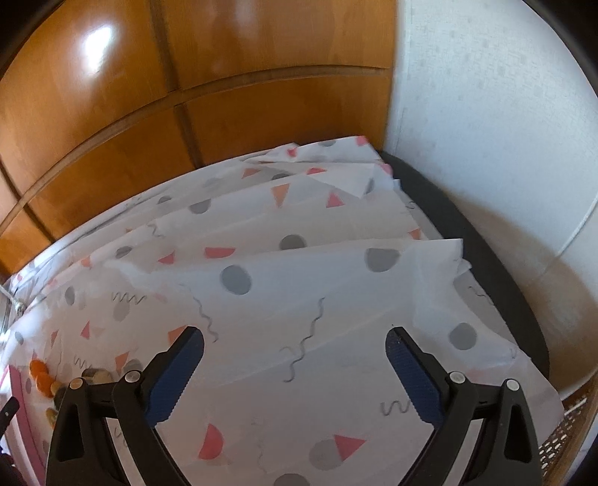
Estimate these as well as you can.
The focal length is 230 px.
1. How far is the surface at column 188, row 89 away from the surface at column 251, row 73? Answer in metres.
0.097
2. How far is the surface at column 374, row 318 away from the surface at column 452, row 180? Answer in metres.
0.295
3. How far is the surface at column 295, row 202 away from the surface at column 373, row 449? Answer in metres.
0.286
